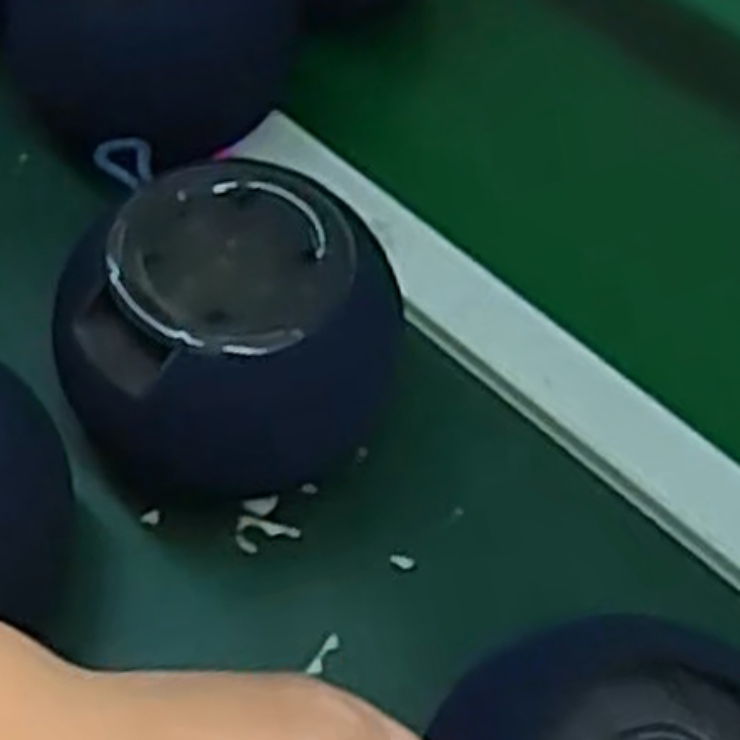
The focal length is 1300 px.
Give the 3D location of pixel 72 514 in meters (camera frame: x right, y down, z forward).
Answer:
(-0.121, 0.059, 0.522)

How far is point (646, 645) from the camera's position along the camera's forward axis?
1.362 ft

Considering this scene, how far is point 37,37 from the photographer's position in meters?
0.61

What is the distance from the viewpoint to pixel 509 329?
0.58m

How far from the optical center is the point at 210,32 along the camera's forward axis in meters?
0.61

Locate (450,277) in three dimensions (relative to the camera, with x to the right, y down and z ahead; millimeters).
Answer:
(35, -42, 589)

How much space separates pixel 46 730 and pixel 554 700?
0.18 meters

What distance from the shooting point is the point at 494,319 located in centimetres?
57.9

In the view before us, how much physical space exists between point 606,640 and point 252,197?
205mm

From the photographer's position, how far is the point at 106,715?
28.6 cm

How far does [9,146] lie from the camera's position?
622 mm

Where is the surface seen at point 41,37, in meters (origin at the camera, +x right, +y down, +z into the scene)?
(-0.157, -0.159, 0.606)

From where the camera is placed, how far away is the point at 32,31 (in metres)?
0.60

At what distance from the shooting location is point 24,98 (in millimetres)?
620

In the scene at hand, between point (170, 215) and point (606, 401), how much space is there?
20.4 centimetres
